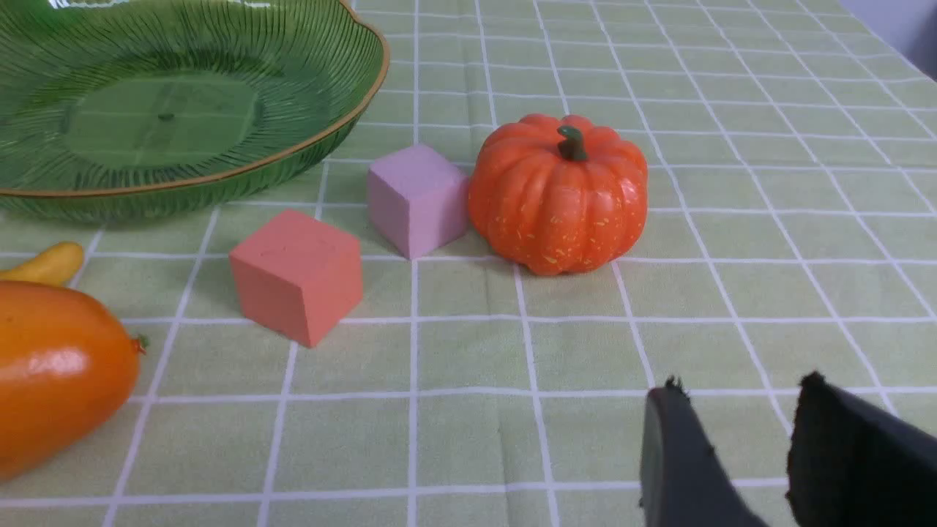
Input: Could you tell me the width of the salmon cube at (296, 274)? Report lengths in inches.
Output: 2.1 in.
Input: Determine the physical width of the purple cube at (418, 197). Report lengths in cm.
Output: 5.2 cm.
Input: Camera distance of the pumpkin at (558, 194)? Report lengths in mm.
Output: 277 mm.
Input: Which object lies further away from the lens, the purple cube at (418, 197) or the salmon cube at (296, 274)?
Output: The purple cube.
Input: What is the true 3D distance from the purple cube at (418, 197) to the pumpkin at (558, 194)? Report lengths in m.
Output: 0.061 m.
